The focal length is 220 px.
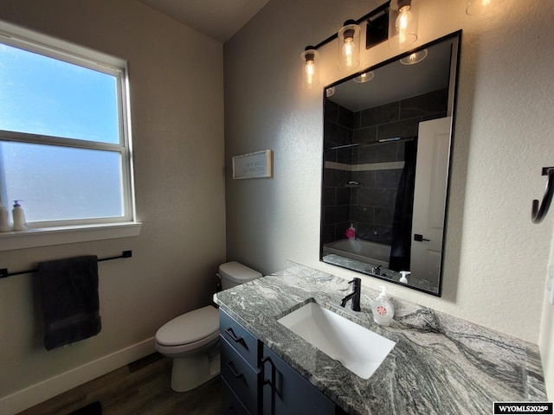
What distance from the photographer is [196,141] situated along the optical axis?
193 cm

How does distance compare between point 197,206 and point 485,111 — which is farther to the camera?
point 197,206

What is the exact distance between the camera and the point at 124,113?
1.68m

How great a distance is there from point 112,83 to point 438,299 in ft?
8.07

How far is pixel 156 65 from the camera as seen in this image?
1.69m

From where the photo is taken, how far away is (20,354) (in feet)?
4.38

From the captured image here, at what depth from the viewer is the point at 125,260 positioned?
65.2 inches

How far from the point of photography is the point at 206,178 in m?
2.02

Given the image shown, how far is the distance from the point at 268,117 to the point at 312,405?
5.30ft

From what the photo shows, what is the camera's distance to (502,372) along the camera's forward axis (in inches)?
26.6

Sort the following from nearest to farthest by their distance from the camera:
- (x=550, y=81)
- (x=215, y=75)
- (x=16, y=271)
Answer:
1. (x=550, y=81)
2. (x=16, y=271)
3. (x=215, y=75)

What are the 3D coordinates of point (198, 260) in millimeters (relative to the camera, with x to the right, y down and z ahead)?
(-731, 497, 2035)

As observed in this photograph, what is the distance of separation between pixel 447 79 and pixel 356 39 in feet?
1.52

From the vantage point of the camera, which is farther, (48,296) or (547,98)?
(48,296)

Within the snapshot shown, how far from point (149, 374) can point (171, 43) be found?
8.41 ft

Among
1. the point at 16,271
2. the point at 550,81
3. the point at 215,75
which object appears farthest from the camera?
the point at 215,75

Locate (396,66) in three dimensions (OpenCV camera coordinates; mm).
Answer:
(548, -651, 1004)

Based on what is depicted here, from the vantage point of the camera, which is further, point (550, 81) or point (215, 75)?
point (215, 75)

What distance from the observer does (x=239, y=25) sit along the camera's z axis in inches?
70.4

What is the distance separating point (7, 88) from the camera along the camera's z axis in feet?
4.27

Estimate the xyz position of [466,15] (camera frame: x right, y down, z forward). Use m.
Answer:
(0.70, -0.72, 0.81)

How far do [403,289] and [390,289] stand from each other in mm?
60

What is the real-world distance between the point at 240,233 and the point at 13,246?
140 cm
